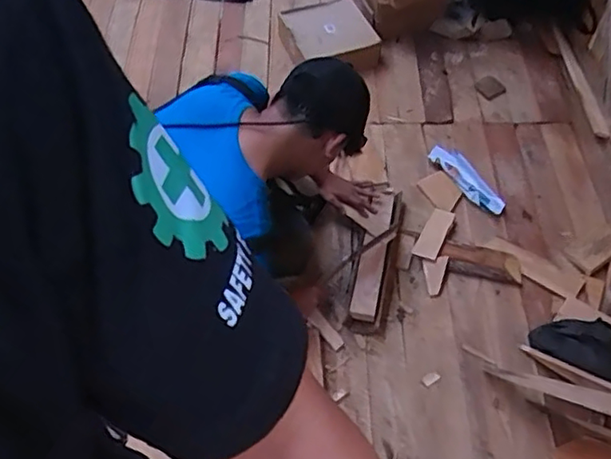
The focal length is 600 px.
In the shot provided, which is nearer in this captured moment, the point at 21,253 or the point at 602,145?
the point at 21,253

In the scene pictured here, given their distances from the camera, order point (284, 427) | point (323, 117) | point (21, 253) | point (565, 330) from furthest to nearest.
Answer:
1. point (565, 330)
2. point (323, 117)
3. point (284, 427)
4. point (21, 253)

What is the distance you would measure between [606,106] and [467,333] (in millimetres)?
859

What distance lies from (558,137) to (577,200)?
0.261 m

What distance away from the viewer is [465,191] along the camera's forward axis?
5.469 feet

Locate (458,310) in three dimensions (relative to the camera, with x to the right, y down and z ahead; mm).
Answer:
(378, 201, 1490)

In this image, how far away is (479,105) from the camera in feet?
6.221

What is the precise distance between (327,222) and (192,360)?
134.0 centimetres

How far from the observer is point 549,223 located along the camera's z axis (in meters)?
1.610

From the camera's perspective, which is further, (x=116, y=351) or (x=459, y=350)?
(x=459, y=350)

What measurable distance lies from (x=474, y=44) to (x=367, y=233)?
2.782ft

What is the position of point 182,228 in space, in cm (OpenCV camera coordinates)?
(-5.0, 0.0, 24.6)

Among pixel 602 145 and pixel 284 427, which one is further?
pixel 602 145

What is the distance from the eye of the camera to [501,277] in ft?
5.046

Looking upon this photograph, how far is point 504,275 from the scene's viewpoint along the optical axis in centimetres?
153.9

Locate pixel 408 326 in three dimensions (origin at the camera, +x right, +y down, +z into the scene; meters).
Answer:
(0.249, 0.235, 1.456)

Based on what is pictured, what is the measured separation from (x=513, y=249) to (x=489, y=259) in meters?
0.091

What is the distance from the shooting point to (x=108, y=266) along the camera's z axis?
0.713ft

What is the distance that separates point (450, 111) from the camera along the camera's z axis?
1864mm

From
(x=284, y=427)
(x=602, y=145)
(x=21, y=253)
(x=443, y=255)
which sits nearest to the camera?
(x=21, y=253)

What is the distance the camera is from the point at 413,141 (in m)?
1.795

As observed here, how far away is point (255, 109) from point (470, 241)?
72.7 centimetres

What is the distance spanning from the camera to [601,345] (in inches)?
53.84
